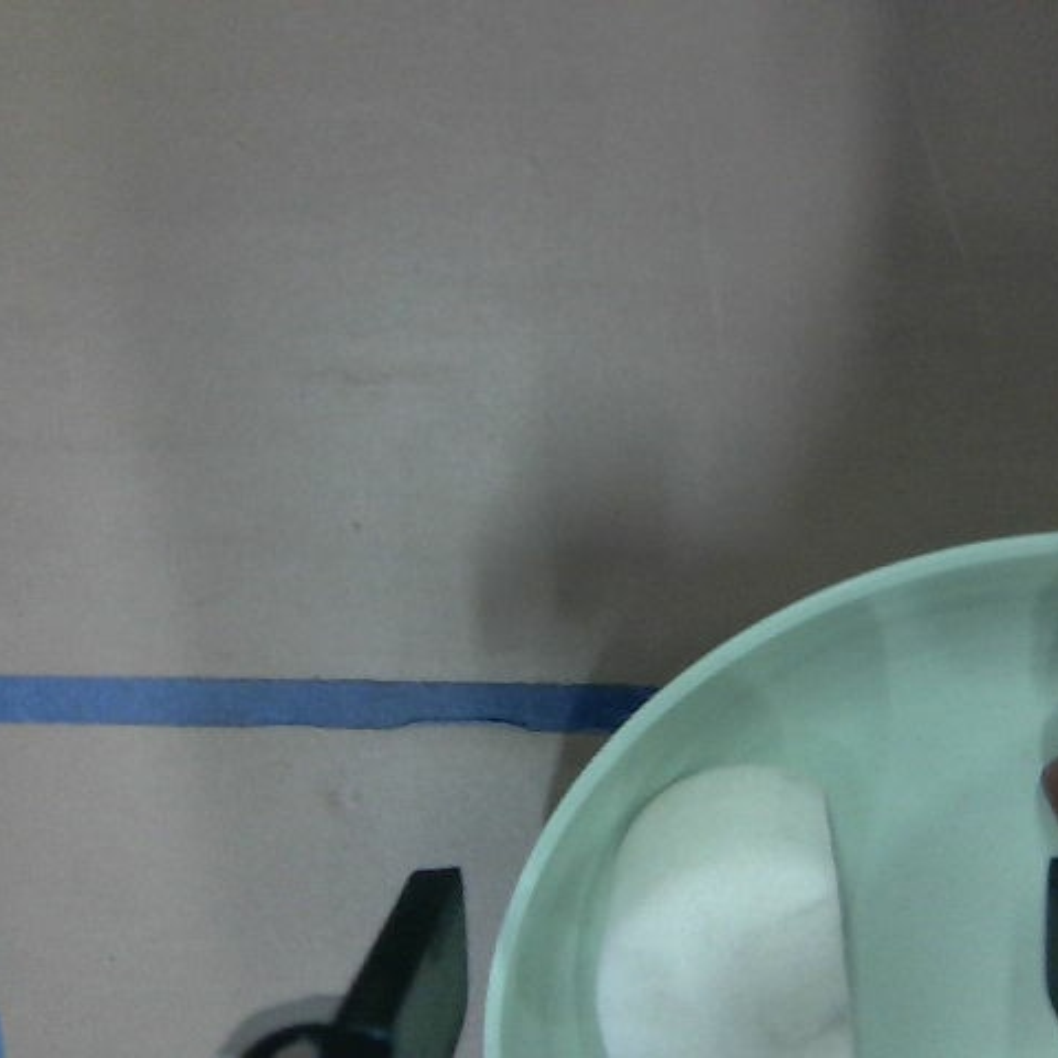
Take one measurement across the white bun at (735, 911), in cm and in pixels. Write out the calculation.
True size ≈ 3.7 cm
Opposite edges: (605, 911), (840, 911)
Size in the image = 840 - 605 = 235 px
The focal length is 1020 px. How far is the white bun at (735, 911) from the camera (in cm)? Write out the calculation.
Depth = focal length × true size / size in the image = 1020 × 3.7 / 235 = 16.1 cm
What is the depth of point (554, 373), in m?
0.177
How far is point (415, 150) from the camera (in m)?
0.167
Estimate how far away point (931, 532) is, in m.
0.183
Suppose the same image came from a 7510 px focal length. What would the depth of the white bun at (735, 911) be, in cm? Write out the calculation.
Depth = focal length × true size / size in the image = 7510 × 3.7 / 235 = 118.2 cm
